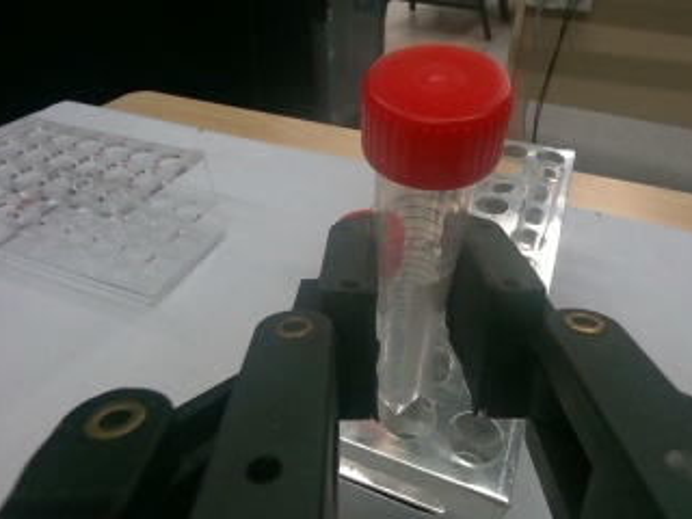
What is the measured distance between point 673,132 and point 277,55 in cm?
176.3

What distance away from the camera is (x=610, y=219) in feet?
1.213

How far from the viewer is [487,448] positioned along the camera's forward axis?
0.151 m

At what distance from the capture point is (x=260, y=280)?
0.330 meters

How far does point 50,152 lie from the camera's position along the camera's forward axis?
0.334 m

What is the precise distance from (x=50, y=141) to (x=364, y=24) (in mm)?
1655

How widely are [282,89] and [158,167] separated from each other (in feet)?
4.385

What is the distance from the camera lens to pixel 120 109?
61.0 centimetres

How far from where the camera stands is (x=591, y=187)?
44.3cm

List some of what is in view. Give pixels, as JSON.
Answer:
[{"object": "tube", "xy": [418, 269]}]

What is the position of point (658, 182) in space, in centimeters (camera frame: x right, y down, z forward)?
(118.2, -29.1, 168.9)

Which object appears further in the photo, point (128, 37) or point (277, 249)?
point (128, 37)

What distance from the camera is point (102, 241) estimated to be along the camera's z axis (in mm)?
303

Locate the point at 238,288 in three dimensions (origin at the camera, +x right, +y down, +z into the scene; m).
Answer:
(-0.072, 0.020, 0.324)

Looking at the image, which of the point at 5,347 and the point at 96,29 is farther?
the point at 96,29

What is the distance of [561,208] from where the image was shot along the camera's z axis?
0.827ft

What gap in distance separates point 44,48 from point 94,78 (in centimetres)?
15.3

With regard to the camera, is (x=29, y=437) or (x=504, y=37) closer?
(x=29, y=437)
